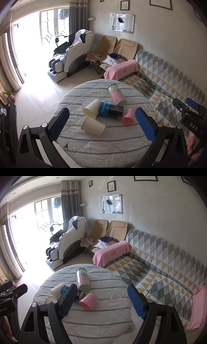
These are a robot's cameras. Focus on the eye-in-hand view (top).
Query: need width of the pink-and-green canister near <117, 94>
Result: Roughly 2.5 in
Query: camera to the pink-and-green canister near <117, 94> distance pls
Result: Roughly 15.9 in
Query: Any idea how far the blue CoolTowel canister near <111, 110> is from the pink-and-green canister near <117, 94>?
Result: Roughly 3.9 in
